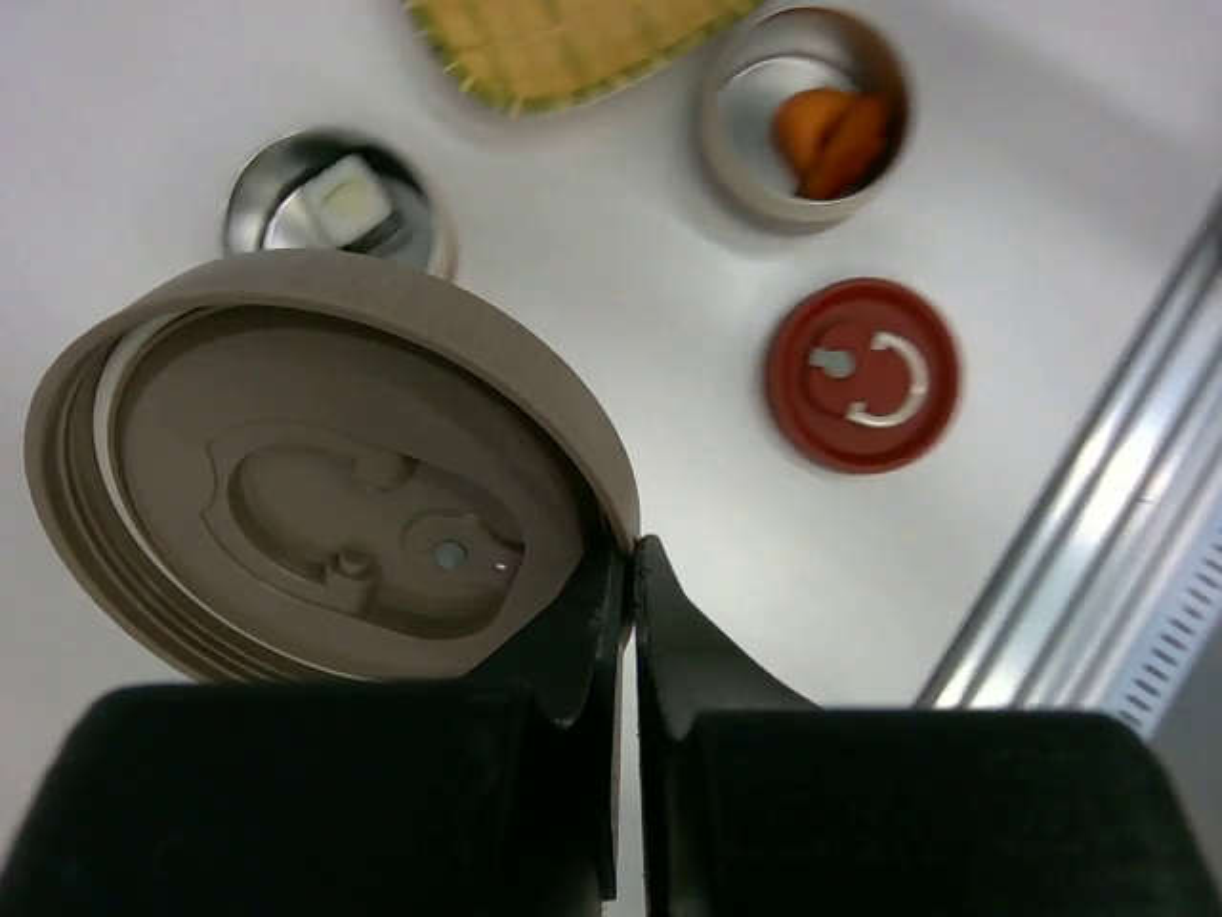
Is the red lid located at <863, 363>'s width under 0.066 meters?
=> no
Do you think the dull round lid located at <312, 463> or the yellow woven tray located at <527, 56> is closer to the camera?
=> the dull round lid
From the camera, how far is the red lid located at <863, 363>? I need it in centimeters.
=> 43.2 centimeters
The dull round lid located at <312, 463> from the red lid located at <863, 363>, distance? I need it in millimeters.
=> 357 millimeters
